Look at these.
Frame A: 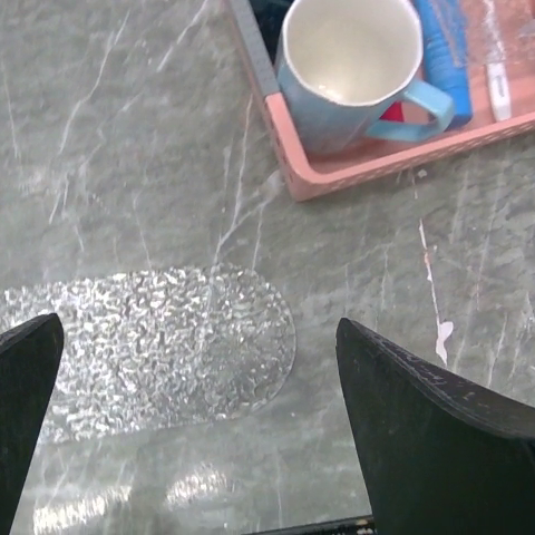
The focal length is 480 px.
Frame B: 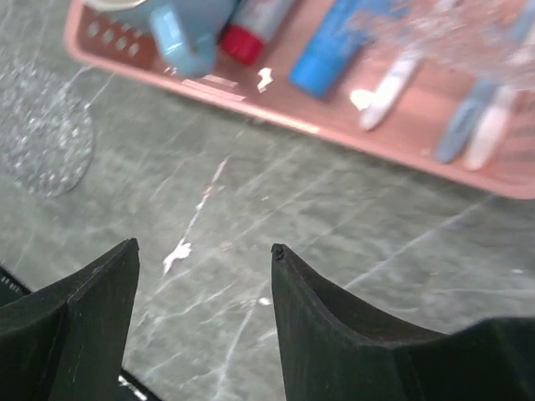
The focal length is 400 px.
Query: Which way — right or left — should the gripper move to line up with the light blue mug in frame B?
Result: left
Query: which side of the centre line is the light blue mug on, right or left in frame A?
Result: right
